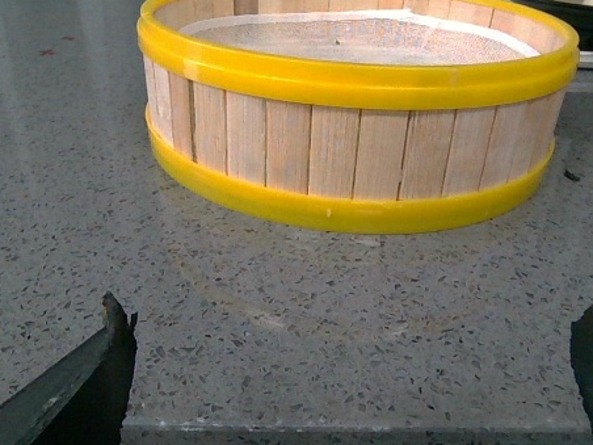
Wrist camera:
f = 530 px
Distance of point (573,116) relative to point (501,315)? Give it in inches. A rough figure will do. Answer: 9 inches
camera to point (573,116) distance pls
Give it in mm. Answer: 348 millimeters
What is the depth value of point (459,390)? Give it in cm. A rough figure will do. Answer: 15 centimeters
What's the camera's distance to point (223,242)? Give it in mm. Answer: 206 millimeters
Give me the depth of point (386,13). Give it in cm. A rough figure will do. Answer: 36 centimeters
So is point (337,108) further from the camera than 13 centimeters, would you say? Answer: yes
